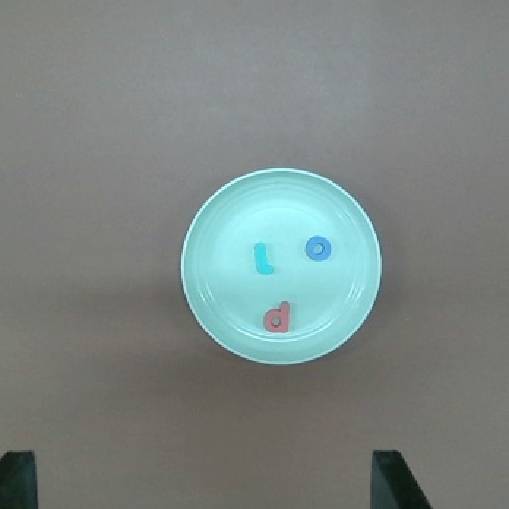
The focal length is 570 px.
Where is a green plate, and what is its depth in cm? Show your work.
Pixel: (281, 250)
Opposite edges: (182, 266), (381, 266)
Size in the image = 381 - 182 = 199 px
Real size ≈ 19.6 cm
Depth = focal length · real size / size in the image = 570 · 19.6 / 199 = 56.1 cm
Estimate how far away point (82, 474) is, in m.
0.621
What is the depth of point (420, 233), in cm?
57.9
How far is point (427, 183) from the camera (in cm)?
57.2
